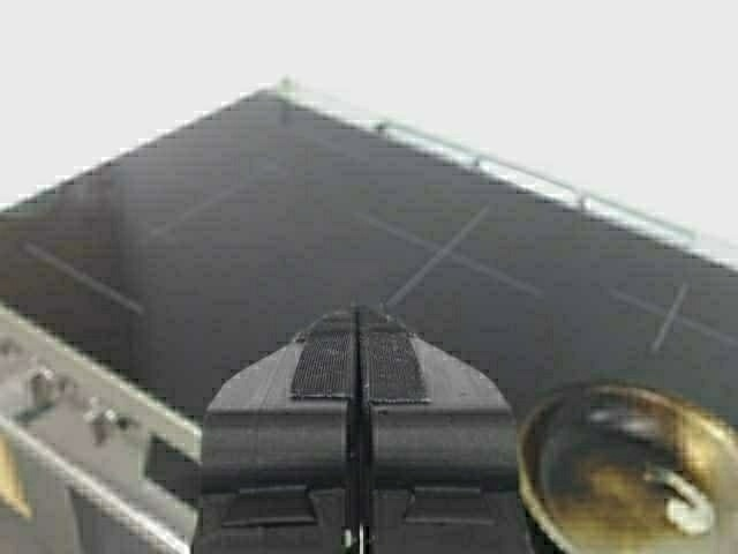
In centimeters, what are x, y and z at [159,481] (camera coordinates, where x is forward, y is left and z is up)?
(62.3, 17.2, -14.6)

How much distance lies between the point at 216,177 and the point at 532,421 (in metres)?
0.485

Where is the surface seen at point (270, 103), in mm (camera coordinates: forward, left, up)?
(1085, 143, 280)

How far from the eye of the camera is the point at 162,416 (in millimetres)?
625

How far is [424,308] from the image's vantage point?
771mm

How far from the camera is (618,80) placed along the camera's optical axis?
34.07 inches

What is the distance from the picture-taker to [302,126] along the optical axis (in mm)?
1044

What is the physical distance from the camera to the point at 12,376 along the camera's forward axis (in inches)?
29.13

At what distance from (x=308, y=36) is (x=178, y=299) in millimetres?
462

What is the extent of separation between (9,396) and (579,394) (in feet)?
1.738

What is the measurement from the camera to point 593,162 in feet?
3.062

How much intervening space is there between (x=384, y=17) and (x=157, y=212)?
376mm

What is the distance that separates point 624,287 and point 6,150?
73.1cm

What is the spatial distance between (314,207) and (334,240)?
7.0 centimetres

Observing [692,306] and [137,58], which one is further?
[137,58]

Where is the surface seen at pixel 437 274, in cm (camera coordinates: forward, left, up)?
(81.9, -7.0, 2.9)

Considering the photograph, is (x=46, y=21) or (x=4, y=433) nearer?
(x=4, y=433)

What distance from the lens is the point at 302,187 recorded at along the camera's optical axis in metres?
0.922

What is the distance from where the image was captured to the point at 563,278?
84.4cm

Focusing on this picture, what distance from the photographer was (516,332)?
761 millimetres
